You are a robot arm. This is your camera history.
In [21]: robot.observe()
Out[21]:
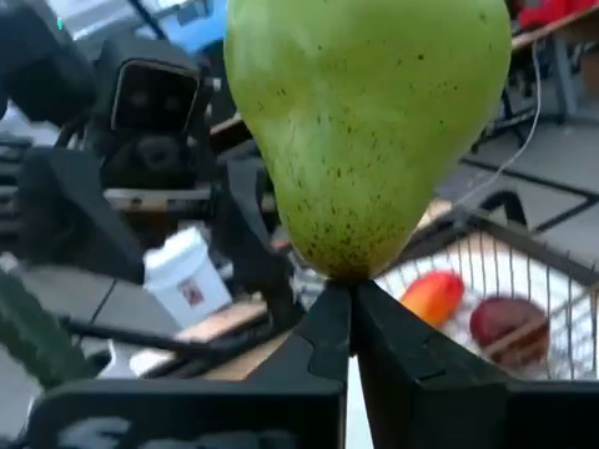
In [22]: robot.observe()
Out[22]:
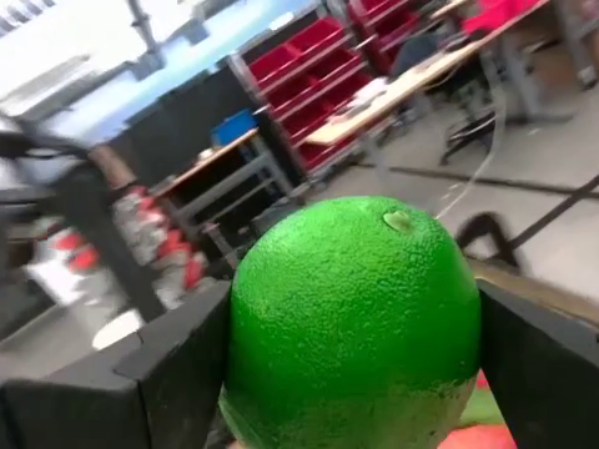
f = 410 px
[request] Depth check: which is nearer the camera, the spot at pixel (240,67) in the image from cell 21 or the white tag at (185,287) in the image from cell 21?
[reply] That would be the spot at pixel (240,67) in the image from cell 21.
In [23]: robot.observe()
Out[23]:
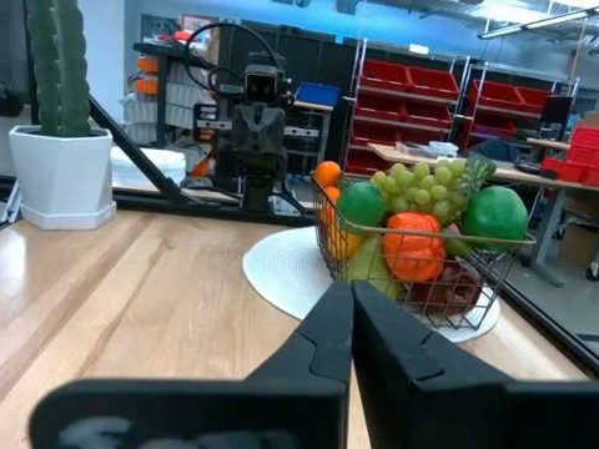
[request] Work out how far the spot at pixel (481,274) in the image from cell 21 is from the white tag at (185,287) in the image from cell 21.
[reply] About 204.8 cm.
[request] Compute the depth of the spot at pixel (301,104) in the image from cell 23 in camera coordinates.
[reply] Estimated at 426.7 cm.
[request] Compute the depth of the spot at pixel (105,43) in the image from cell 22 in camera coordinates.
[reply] I'd estimate 406.4 cm.
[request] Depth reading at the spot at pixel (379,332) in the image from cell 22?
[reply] The depth is 7.8 cm.
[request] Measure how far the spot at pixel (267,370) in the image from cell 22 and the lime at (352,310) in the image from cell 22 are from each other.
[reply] Roughly 2.1 cm.
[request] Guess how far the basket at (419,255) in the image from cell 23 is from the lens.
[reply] Maybe 42.2 cm.
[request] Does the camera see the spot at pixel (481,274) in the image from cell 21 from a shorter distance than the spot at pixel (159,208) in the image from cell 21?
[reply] No.
